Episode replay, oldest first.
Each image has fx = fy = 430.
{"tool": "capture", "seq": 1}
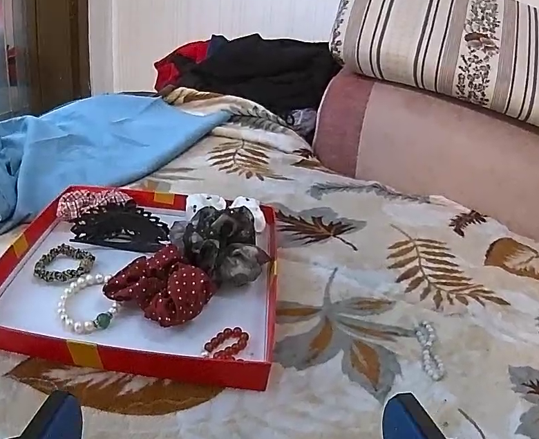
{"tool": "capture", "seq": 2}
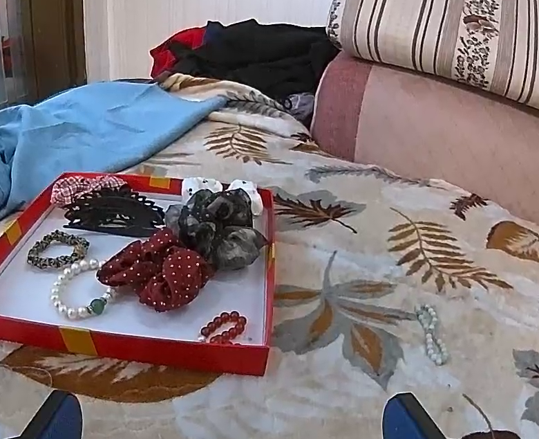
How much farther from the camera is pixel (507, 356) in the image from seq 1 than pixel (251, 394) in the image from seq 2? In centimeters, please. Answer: 8.7 cm
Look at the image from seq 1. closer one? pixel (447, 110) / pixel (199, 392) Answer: Pixel (199, 392)
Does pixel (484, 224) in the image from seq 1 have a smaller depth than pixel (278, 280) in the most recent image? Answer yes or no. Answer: No
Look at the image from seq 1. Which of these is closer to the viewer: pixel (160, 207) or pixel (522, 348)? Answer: Pixel (522, 348)
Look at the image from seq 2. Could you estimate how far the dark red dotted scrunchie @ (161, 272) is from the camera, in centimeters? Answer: 34.0 cm
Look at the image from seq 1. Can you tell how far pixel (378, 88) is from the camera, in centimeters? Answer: 75.4 cm
